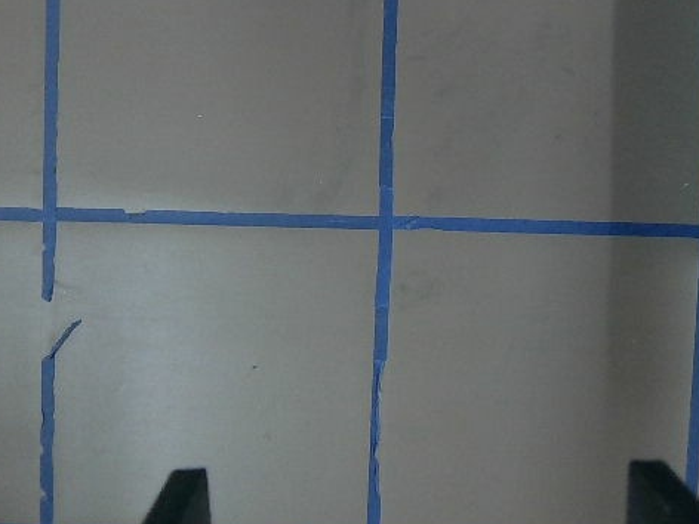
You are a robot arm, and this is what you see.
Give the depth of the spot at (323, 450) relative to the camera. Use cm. 52.3 centimeters
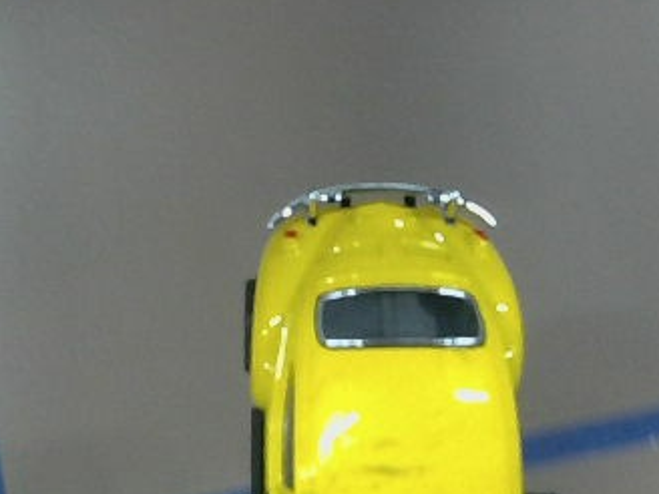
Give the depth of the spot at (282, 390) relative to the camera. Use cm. 15.3 centimeters
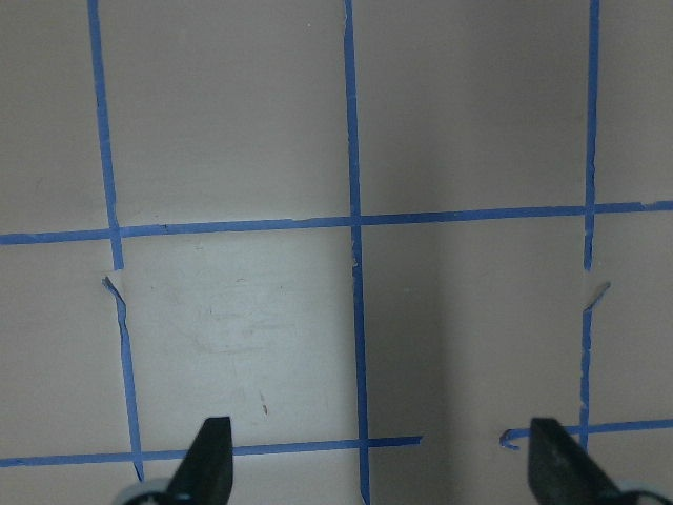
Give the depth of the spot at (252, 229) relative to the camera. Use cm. 49.3 centimeters
